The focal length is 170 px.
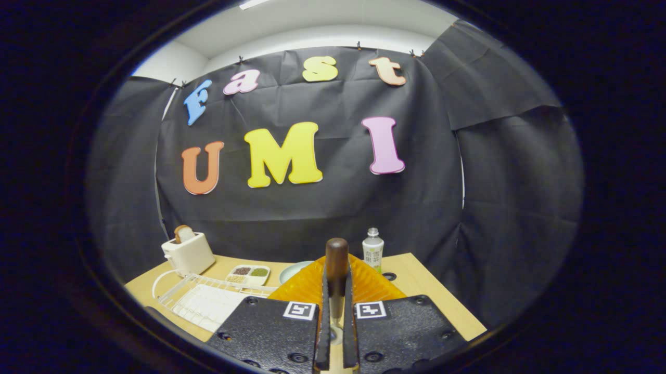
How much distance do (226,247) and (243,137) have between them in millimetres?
650

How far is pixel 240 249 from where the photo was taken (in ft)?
2.28

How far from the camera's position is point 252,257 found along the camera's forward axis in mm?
701

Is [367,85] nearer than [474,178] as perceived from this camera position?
No

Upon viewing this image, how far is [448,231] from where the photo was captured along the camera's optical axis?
72.5 cm

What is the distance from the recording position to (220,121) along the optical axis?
65.1cm

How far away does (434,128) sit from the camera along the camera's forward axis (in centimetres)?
68.8

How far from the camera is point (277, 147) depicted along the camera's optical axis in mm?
689

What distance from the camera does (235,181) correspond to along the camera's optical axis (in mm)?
684

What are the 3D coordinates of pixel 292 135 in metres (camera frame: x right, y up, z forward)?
(-0.203, 0.288, 0.689)

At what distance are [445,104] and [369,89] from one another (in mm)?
439

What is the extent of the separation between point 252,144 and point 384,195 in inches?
25.92

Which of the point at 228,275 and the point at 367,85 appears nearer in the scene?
the point at 228,275

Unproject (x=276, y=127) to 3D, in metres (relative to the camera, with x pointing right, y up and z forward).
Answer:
(-0.283, 0.338, 0.680)

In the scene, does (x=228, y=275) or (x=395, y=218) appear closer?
(x=228, y=275)

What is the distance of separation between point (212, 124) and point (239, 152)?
30.5 centimetres

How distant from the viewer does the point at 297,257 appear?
71.3 centimetres
